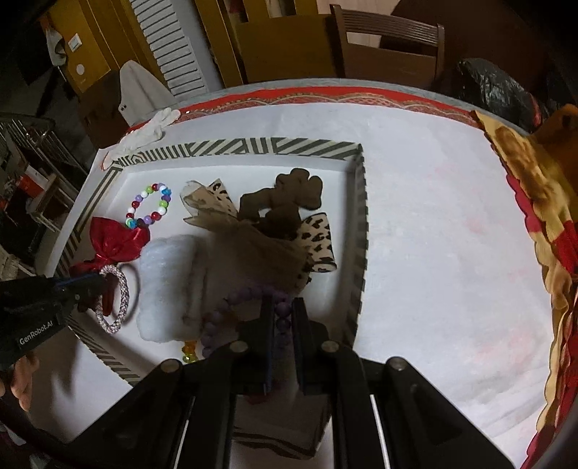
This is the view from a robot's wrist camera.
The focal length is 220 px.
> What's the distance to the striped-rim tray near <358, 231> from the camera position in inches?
5.7
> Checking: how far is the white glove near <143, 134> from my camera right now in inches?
13.0
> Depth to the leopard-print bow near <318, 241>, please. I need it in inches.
6.5
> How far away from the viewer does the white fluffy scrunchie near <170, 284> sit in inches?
5.0
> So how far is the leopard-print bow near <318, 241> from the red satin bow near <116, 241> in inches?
8.0
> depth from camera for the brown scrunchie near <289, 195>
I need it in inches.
6.3
